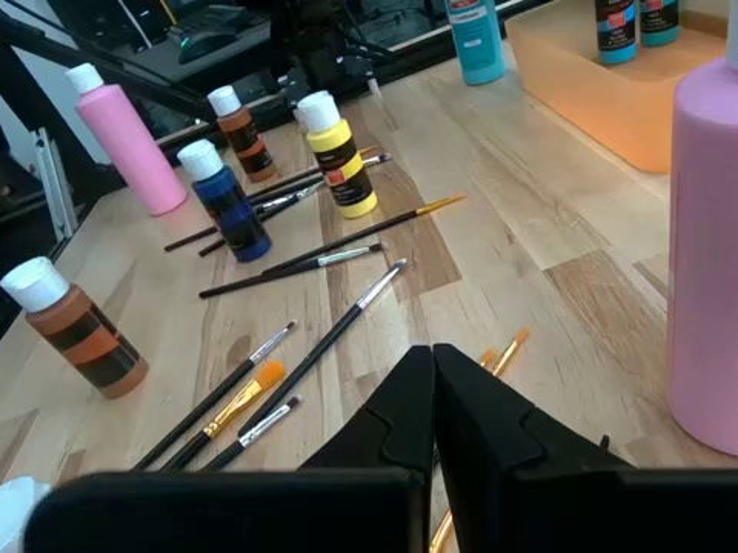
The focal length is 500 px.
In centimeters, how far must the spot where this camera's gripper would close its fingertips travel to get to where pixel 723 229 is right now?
9.0

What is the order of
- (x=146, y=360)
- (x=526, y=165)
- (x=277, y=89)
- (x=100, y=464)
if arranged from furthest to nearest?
(x=277, y=89) → (x=526, y=165) → (x=146, y=360) → (x=100, y=464)

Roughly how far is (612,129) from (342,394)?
0.265 meters

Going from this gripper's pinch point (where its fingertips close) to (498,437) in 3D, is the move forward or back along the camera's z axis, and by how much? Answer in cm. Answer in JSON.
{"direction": "back", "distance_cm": 4.5}

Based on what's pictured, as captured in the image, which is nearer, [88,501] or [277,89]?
[88,501]

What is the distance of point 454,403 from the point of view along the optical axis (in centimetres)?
7.9

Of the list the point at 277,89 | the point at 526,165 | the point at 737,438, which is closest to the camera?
the point at 737,438

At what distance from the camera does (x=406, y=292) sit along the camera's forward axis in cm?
32.2

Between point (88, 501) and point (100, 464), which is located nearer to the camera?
point (88, 501)

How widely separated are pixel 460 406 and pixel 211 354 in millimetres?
294

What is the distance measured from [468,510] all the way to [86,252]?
599 mm

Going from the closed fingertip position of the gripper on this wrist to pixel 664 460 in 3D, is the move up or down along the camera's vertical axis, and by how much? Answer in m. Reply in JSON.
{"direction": "down", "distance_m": 0.054}

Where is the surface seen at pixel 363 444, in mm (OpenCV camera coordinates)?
(-1, 21, 63)

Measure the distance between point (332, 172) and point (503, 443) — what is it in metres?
0.342

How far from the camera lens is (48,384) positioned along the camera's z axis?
1.257 feet

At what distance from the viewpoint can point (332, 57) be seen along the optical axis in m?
0.660

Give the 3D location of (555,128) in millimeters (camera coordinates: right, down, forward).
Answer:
(162, -129, 423)

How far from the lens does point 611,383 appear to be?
8.77 inches

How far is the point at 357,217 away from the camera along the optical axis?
415 millimetres

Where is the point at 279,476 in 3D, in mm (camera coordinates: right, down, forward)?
(-6, 14, 35)

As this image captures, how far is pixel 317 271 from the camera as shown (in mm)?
377

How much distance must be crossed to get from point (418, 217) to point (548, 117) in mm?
166

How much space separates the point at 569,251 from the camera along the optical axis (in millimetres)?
300

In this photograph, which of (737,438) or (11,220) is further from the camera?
(11,220)

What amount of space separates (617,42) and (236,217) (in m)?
0.392

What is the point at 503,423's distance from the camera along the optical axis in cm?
6.8

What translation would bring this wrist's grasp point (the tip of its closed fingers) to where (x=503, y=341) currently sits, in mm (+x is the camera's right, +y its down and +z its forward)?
(57, 16, 154)
